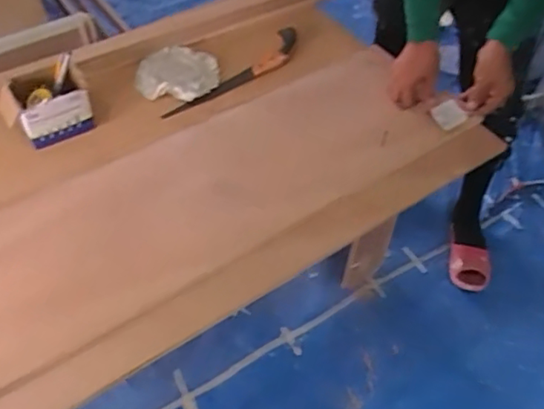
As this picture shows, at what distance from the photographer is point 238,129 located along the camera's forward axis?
43.89 inches

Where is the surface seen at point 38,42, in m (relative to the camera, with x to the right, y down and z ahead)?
(-0.541, -0.375, 1.354)

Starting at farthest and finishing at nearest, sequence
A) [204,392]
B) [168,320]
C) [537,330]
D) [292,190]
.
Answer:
[537,330]
[204,392]
[292,190]
[168,320]

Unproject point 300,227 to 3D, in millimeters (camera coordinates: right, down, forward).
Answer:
(47, 39, 987)

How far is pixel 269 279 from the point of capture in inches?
37.52

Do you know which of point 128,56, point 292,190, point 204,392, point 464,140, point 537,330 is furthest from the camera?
point 537,330

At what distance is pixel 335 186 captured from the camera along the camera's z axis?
40.79 inches

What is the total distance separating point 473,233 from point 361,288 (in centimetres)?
37.1

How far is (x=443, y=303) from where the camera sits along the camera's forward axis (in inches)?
66.76

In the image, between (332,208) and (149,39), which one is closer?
(332,208)

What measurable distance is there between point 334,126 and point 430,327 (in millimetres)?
765

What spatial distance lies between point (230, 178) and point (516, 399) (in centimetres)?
101.2

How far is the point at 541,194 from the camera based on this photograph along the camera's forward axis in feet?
6.527

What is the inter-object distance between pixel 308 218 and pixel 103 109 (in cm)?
51.7

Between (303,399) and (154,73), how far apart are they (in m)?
0.874

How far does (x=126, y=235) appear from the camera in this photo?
40.01 inches

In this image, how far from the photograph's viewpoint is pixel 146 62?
48.66 inches

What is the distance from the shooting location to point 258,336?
5.208 ft

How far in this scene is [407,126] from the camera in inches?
45.51

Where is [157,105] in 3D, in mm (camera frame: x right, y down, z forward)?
(-231, -199, 1186)

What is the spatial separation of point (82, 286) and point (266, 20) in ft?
2.507

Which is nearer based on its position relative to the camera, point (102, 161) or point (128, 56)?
point (102, 161)

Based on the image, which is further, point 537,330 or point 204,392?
point 537,330
